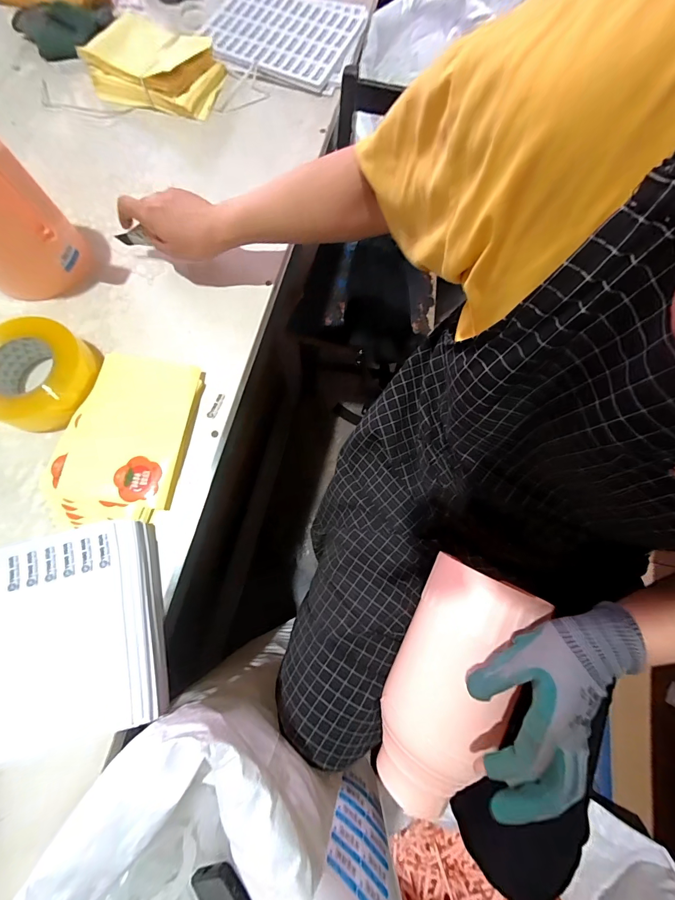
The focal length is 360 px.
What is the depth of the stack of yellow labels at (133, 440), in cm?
45.2
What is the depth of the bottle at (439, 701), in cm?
39.7
